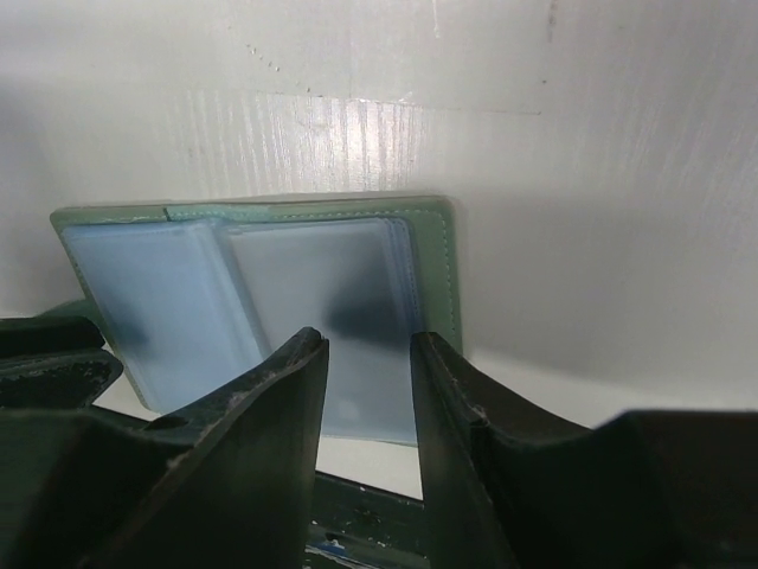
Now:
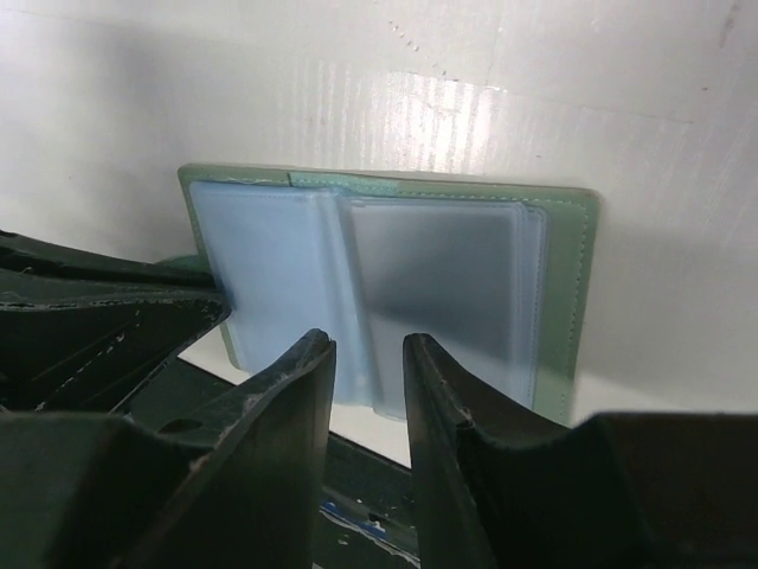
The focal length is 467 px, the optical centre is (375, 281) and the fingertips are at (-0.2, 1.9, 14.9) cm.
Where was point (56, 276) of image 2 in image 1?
out of view
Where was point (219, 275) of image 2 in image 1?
[110, 317]
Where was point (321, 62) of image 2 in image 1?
[189, 91]
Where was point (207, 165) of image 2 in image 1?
[81, 208]
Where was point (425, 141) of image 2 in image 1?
[304, 159]
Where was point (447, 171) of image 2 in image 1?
[328, 186]
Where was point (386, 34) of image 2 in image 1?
[246, 58]
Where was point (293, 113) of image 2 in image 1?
[171, 145]
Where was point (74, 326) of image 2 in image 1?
out of view
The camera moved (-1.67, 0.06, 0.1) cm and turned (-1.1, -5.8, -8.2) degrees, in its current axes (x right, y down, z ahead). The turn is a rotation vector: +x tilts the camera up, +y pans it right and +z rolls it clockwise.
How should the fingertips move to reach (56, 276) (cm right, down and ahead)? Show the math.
Same point in image 1: out of view, so can't triangulate
Depth ≈ 16.8 cm
Right of the camera ≈ -11.7 cm
Down from the camera ≈ -0.2 cm
Offset = (right, down, depth) - fingertips = (-11.7, -0.2, 16.8) - (-0.2, 1.9, 14.9) = (-11.5, -2.1, 1.9) cm
Would the fingertips close on that exact spot? no
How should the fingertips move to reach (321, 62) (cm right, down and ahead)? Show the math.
Same point in image 1: (189, 91)
Lens distortion: small
Without the rotation = (189, 91) rotated by (1.1, 5.8, 8.2) degrees = (269, 66)
Disparity in x = 269 - 321 = -52 px
Pixels from centre = 269 - 375 = -106 px
Depth = (focal length · move right - pixels from centre · move ahead) / disparity = (467 · (-1.67) - (-106) · 0.1) / (-52) = (-779.89 - (-10.6)) / (-52) = -769.29 / (-52) = 14.8 cm
Right of the camera = (x - centre x) · depth / focal length = (321 - 375) · 14.8 / 467 = -1.7 cm
Down from the camera = (y - centre y) · depth / focal length = (62 - 281) · 14.8 / 467 = -6.9 cm
Offset = (right, down, depth) - fingertips = (-1.7, -6.9, 14.8) - (-0.2, 1.9, 14.9) = (-1.5, -8.8, -0.1) cm
Would the fingertips close on that exact spot? no
